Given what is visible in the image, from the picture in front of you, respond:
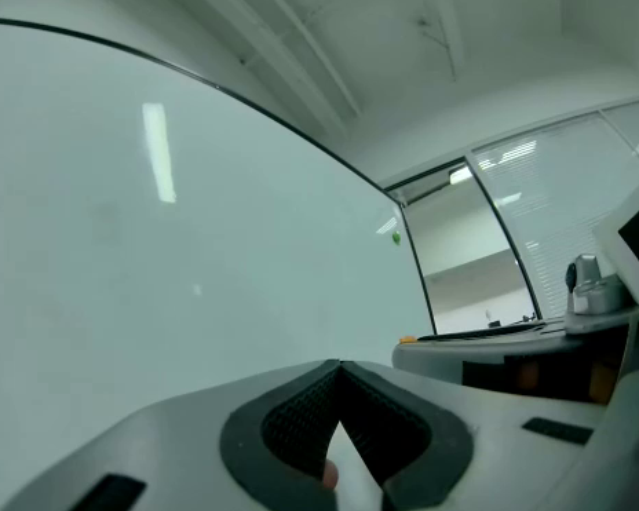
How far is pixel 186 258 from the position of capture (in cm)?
17.4

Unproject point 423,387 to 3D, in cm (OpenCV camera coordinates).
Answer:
(4.0, 5.2, 6.7)

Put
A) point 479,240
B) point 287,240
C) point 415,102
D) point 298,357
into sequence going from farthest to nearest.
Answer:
point 479,240
point 415,102
point 287,240
point 298,357

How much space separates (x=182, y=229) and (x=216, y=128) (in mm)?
165

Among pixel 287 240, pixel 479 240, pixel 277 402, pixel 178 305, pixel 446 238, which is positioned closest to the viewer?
pixel 277 402

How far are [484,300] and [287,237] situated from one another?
3158mm

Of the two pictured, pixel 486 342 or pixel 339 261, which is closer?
pixel 486 342

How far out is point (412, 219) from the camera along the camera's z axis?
305.3 centimetres

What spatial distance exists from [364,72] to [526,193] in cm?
177.7

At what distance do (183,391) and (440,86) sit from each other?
2.405 metres

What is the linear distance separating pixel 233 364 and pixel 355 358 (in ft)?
0.529

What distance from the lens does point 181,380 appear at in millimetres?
132

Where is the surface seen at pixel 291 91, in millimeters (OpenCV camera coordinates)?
(-279, -1483, 1610)

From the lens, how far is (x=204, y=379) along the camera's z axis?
144 millimetres

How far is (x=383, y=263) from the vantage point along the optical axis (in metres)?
0.404

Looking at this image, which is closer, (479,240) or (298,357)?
(298,357)

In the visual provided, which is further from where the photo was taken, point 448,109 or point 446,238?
point 446,238

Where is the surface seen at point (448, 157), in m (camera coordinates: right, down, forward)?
(0.881, -0.691, 1.213)

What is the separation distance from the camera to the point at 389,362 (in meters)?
0.297

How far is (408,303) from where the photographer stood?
1.353ft

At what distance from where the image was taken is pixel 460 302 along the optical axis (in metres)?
2.532

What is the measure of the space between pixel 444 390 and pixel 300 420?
0.187 feet

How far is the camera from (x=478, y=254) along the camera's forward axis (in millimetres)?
2338
